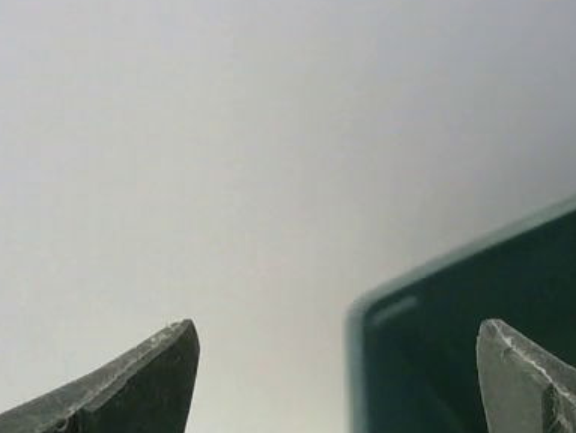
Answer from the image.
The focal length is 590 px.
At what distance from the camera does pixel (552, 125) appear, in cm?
around 43.6 centimetres
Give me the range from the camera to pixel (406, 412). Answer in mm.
around 361 millimetres
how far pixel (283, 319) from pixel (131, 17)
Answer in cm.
around 26.4 centimetres
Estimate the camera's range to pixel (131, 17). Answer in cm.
around 38.6 centimetres
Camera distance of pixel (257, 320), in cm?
around 51.2 centimetres
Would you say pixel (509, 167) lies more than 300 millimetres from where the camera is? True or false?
true
